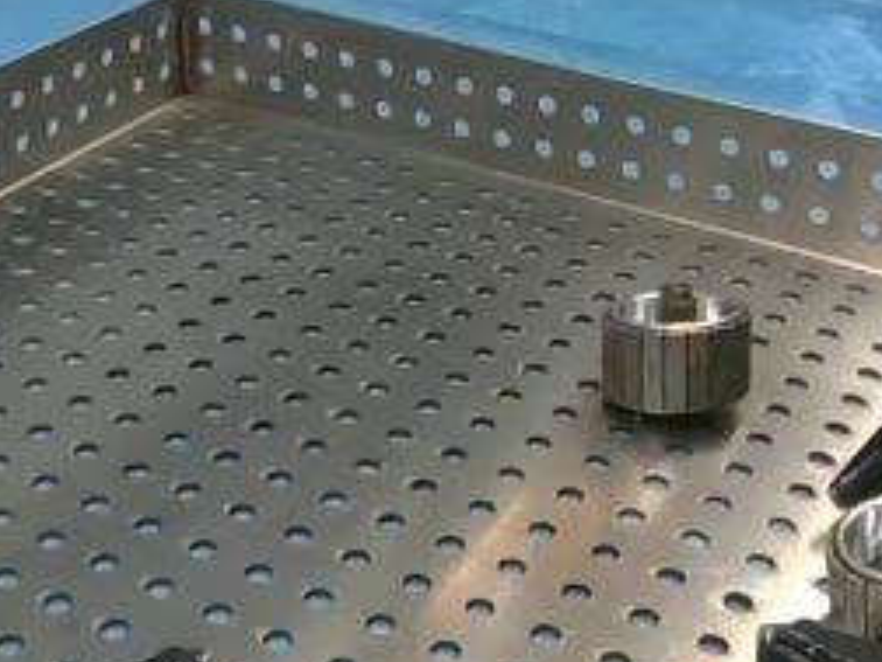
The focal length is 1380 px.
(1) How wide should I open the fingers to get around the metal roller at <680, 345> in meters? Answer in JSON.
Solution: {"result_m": 0.036}
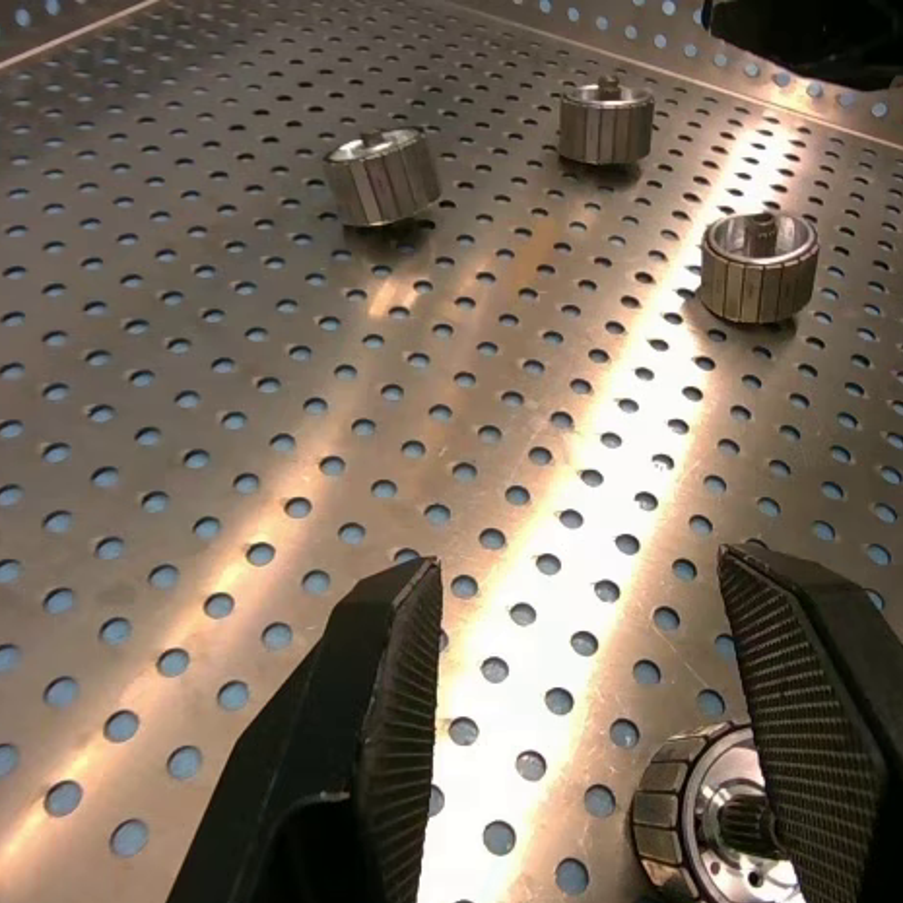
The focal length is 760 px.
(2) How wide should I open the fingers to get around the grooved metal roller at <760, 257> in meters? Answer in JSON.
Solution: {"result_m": 0.037}
